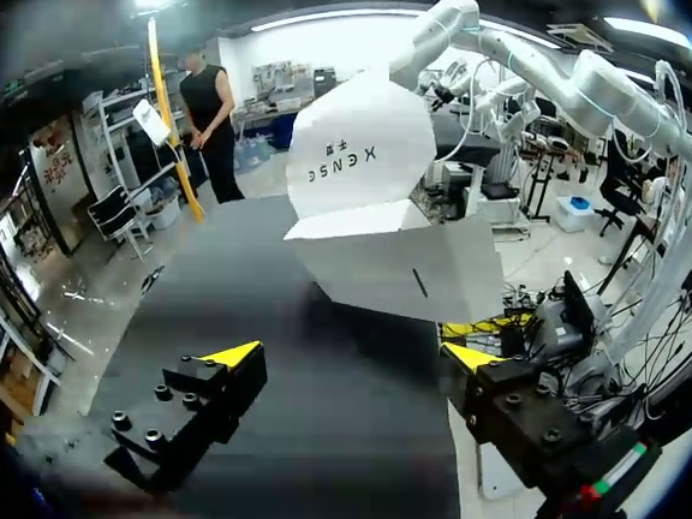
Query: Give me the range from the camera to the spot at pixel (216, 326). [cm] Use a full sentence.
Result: From the viewpoint of this photo, the spot at pixel (216, 326) is 42.9 cm away.
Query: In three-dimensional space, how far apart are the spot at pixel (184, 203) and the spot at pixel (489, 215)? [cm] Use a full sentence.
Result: The estimated distance from the spot at pixel (489, 215) to the spot at pixel (184, 203) is 358.6 cm.
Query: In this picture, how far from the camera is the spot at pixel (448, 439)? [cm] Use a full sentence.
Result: Measured from the camera, the spot at pixel (448, 439) is 24.7 cm away.
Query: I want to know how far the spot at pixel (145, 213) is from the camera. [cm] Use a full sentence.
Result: The distance from the camera to the spot at pixel (145, 213) is 234.8 cm.
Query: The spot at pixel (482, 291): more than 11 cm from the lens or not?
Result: Yes
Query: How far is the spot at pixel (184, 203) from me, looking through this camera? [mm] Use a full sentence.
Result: The camera sees the spot at pixel (184, 203) at a depth of 2953 mm.
